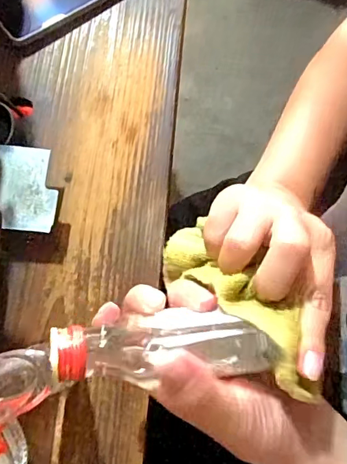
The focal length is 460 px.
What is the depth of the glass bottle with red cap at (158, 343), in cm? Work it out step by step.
Edge pixels: (49, 363), (270, 337)
Real size ≈ 12.1 cm
Size in the image = √((270 − 49)² + (363 − 337)²) = 223 px
Distance from the camera = focal length × real size / size in the image = 460 × 12.1 / 223 = 25.0 cm
